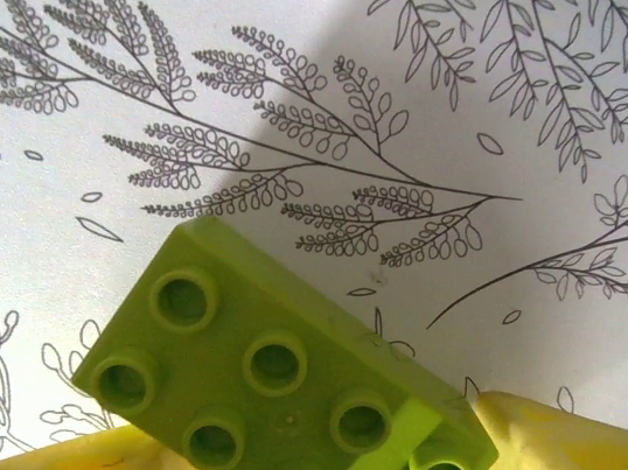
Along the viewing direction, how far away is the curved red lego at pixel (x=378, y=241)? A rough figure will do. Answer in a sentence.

I don't see any curved red lego in this image.

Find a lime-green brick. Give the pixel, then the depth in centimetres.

(x=285, y=398), 7 centimetres

